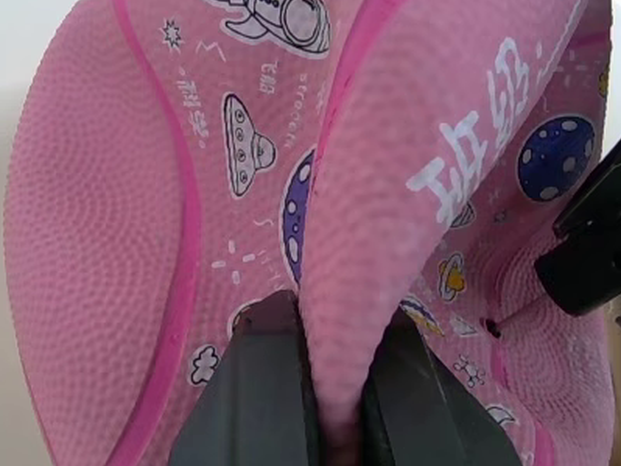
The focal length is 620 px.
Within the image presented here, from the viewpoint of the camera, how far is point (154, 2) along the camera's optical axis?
0.385 ft

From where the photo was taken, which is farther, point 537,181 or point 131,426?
point 537,181

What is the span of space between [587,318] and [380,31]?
0.109 m

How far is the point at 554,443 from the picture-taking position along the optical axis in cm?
12.3

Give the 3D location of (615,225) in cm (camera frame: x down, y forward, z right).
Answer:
(-0.2, 14.4, 6.8)

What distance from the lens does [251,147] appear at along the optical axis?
0.118 metres

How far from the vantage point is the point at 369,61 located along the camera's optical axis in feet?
0.239

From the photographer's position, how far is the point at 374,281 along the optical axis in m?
0.068

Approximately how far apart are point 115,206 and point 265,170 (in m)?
0.032

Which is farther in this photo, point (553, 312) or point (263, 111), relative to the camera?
point (553, 312)

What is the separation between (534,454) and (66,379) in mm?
85

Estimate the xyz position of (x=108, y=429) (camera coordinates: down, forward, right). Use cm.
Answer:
(3.3, 10.2, -3.4)

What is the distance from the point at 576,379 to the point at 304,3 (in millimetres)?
105

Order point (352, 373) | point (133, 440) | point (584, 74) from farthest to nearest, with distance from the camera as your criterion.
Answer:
1. point (584, 74)
2. point (133, 440)
3. point (352, 373)

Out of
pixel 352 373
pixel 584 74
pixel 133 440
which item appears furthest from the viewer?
pixel 584 74

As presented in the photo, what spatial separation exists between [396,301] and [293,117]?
0.052 m

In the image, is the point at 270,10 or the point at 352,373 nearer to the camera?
the point at 352,373

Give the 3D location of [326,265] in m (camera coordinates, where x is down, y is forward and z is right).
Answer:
(0.004, 0.069, 0.002)

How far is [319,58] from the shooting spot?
0.105 meters

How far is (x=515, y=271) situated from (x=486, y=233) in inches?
0.55

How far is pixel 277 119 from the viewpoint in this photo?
0.114 meters

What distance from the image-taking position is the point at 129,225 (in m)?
0.120

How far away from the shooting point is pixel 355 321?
0.222ft
